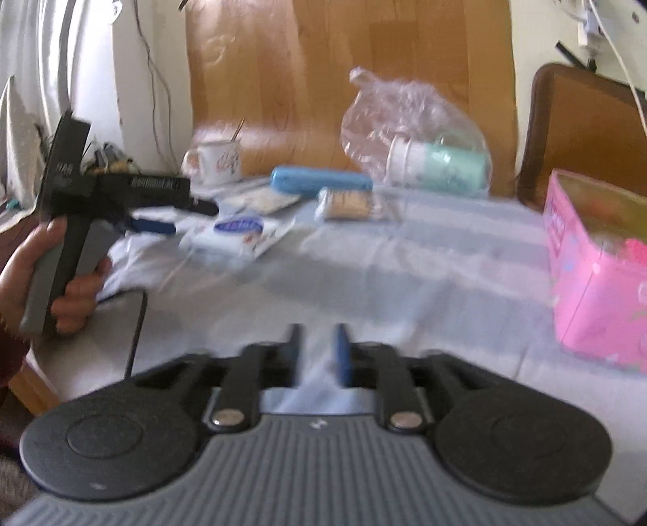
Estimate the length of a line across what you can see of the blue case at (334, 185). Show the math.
Physical size ≈ 13.9 cm
Edge pixels: (271, 179), (371, 189)
Size in pixels = sqrt((371 - 271)^2 + (189 - 179)^2) = 100 px
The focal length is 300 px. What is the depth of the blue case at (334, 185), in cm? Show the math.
Distance = focal length * physical size / size in pixels = 300 * 13.9 / 100 = 41.7 cm
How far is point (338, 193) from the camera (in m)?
0.36
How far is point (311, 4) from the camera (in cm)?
43.4
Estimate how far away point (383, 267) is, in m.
0.25
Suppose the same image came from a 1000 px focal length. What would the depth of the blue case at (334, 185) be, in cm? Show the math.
Distance = focal length * physical size / size in pixels = 1000 * 13.9 / 100 = 139.0 cm
